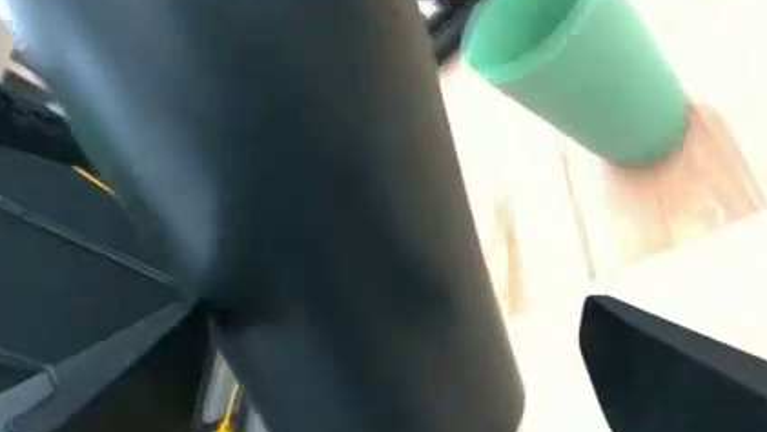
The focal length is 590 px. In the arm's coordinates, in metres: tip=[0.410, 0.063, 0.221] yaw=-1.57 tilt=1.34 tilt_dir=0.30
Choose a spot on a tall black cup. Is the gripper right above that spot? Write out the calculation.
Tall black cup: pixel (217, 19)
Spot straight below the gripper: (392, 319)
Error right in the image ~ 0.023 m (measured in the arm's xy plane; from this camera angle, the point appears left of the landing spot)
Error up in the image ~ 0.014 m
Image right, in the arm's axes = (cos(yaw), sin(yaw)) = (cos(-1.57), sin(-1.57)) = (0.001, -1.000)
Image up, in the arm's axes = (-sin(yaw), cos(yaw)) = (1.000, 0.001)
Move = error right * image right + error up * image up = 0.023 * (0.001, -1.000) + 0.014 * (1.000, 0.001) = (0.014, -0.023) m
Target = tip + move = (0.410, 0.063) + (0.014, -0.023) = (0.424, 0.040) m
Length of the move = sqrt(0.014**2 + (-0.023)**2) = 0.027 m
Lined up (within 0.02 m)? 0.027 >= 0.02, so no
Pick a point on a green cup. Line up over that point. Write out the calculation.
Green cup: pixel (558, 42)
Spot straight below the gripper: (392, 319)
Error right in the image ~ 0.029 m
Error up in the image ~ 0.197 m
Image right, in the arm's axes = (cos(yaw), sin(yaw)) = (cos(-1.57), sin(-1.57)) = (0.001, -1.000)
Image up, in the arm's axes = (-sin(yaw), cos(yaw)) = (1.000, 0.001)
Move = error right * image right + error up * image up = 0.029 * (0.001, -1.000) + 0.197 * (1.000, 0.001) = (0.197, -0.029) m
Target = tip + move = (0.410, 0.063) + (0.197, -0.029) = (0.607, 0.034) m
Length of the move = sqrt(0.197**2 + (-0.029)**2) = 0.199 m
Lined up to begin with (within 0.02 m)? 0.199 >= 0.02, so no
